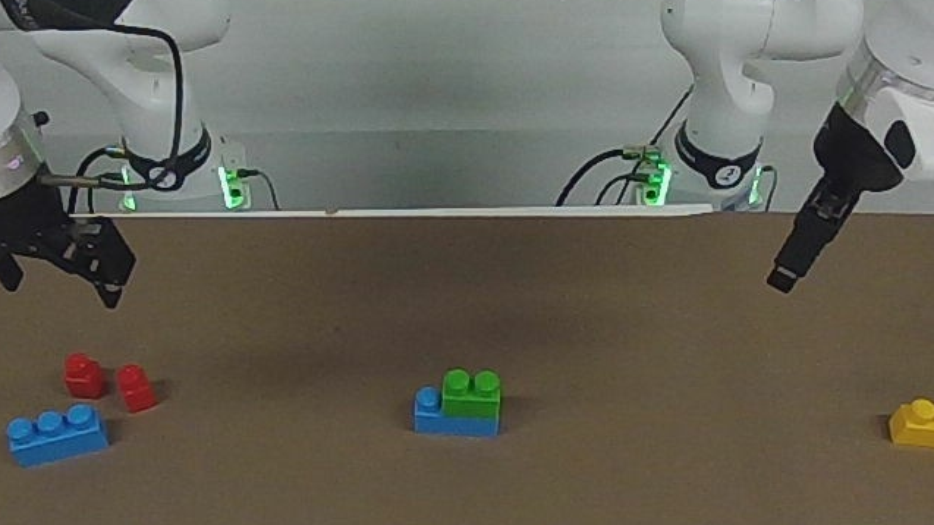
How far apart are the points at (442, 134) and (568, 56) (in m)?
0.31
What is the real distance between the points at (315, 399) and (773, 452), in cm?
53.3
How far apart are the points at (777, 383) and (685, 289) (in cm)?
17.7
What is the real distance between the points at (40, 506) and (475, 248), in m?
0.62
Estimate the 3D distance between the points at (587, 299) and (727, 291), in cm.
18.4
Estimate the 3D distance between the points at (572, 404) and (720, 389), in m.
0.18
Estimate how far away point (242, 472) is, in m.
1.00
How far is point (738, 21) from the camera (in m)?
1.11
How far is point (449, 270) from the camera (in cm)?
118.8
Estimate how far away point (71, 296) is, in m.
1.15
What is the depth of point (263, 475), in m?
1.00
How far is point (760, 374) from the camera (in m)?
1.09
